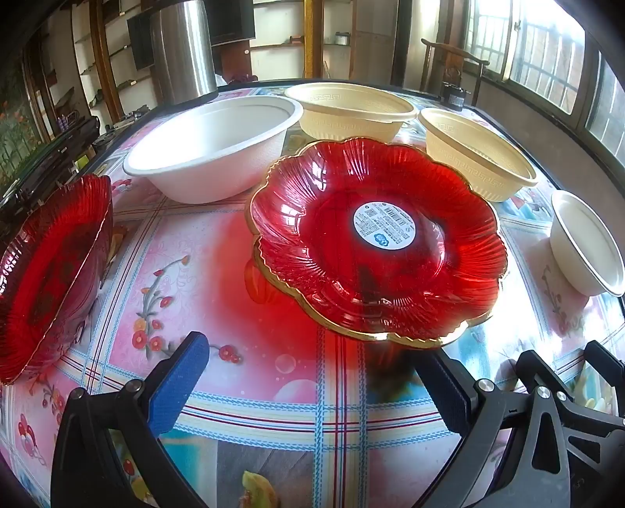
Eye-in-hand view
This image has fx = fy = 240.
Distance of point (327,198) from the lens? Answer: 6.4 inches
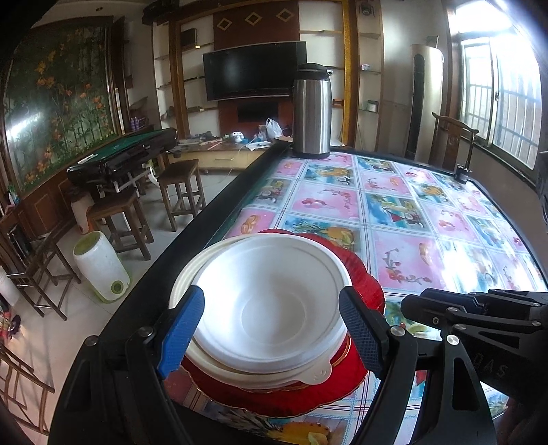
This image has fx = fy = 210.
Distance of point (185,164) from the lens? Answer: 60.5 inches
